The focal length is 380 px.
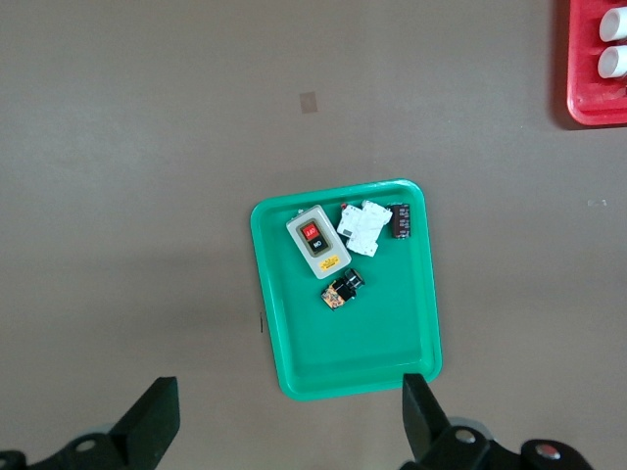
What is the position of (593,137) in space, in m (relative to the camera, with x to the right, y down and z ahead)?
(0.412, -0.152, 0.561)

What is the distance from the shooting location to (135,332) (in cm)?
62.1

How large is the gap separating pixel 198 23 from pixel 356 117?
26.4cm

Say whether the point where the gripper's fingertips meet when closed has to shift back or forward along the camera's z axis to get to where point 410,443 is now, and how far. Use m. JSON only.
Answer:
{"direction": "back", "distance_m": 0.029}

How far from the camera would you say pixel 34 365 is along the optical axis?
0.632m

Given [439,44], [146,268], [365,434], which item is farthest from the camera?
[365,434]

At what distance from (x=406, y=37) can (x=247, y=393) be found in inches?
23.99

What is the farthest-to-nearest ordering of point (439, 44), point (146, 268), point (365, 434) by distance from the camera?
1. point (365, 434)
2. point (146, 268)
3. point (439, 44)

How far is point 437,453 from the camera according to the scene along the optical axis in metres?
0.097

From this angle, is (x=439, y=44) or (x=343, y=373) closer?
(x=439, y=44)

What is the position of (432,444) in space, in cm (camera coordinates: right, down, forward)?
(3.4, 6.0, 11.1)

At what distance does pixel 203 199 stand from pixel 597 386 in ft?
2.340

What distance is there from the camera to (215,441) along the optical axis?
2.148 feet

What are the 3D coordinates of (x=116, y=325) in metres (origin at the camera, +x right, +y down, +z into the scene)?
(-0.329, 0.142, 0.619)

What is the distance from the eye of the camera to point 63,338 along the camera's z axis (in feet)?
2.046

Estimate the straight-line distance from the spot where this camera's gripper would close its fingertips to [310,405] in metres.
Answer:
0.525

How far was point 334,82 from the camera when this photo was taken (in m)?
0.553

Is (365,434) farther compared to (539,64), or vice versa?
(365,434)

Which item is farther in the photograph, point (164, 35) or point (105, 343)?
point (105, 343)

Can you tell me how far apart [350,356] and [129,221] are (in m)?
0.414

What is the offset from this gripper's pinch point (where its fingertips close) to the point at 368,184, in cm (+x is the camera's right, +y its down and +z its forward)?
(8.7, -14.3, 39.8)

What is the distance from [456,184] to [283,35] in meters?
0.335

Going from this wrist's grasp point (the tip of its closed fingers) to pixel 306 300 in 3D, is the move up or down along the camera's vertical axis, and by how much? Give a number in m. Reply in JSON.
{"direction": "down", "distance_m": 0.036}

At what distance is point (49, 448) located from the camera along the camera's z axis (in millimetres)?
659

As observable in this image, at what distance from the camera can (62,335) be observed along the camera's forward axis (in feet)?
2.044

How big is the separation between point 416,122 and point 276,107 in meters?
0.209

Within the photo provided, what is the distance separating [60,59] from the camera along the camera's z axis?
552mm
